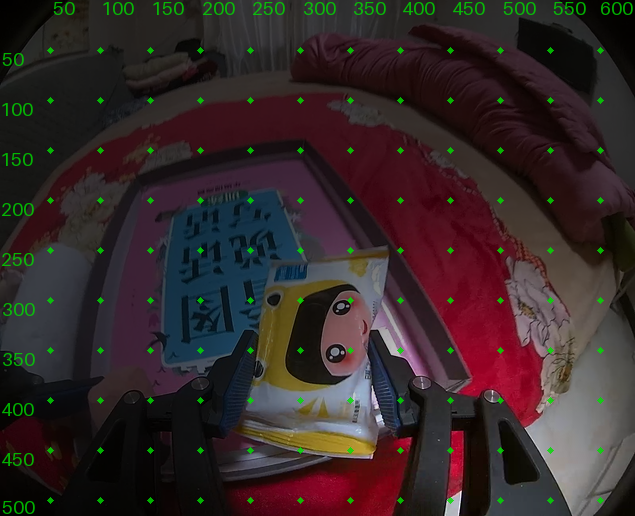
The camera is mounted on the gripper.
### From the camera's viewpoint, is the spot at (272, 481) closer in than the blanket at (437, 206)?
yes

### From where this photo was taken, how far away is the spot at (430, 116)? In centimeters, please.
55.0

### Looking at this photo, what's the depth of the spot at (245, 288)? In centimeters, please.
16.7

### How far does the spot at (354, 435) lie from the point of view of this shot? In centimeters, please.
8.2

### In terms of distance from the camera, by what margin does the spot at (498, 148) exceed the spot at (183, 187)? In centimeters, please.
9.5

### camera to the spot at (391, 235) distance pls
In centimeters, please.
19.4

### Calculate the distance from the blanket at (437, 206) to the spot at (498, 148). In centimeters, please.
31.4

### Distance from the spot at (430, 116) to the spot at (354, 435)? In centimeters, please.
77.1

